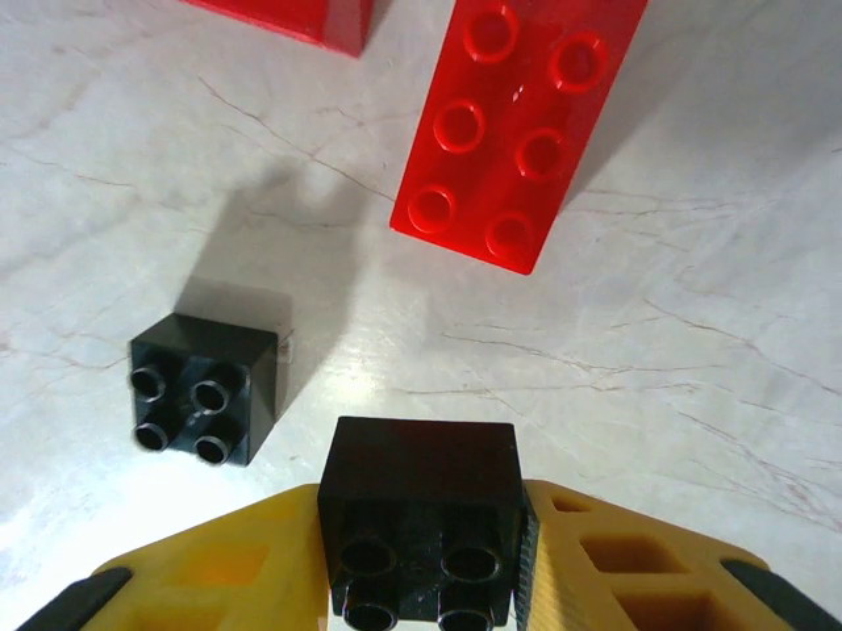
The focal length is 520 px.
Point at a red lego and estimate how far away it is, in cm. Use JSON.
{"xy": [528, 69], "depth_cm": 9.1}
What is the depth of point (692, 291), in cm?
12.3
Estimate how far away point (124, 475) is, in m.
0.17
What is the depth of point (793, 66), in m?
0.10
